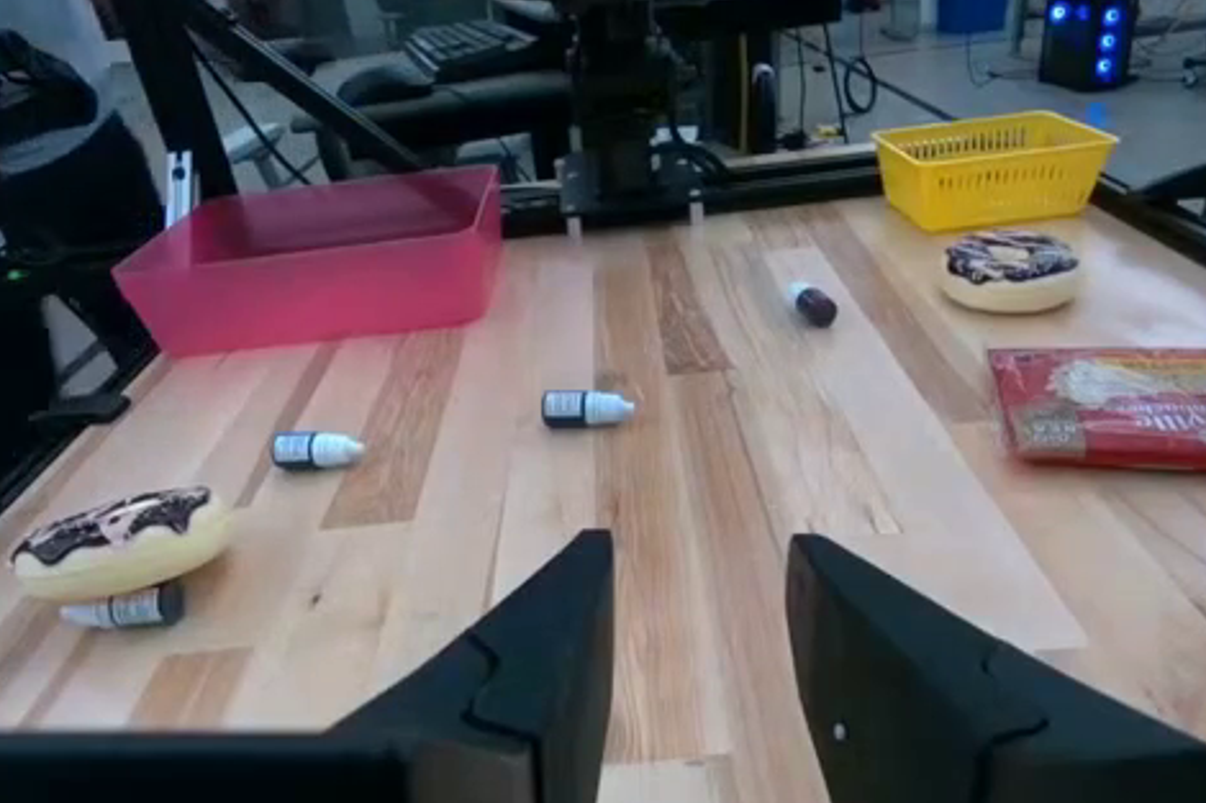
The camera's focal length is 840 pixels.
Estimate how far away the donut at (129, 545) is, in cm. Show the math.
Physical size: about 3.7 cm
Edge pixels: (109, 503), (136, 589)
Size in the image = sqrt((136 - 109)^2 + (589 - 503)^2) = 90 px
Depth = focal length * physical size / size in the image = 840 * 3.7 / 90 = 34.5 cm
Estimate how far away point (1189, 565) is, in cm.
32.0
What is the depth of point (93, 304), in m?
0.756
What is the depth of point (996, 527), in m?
0.351
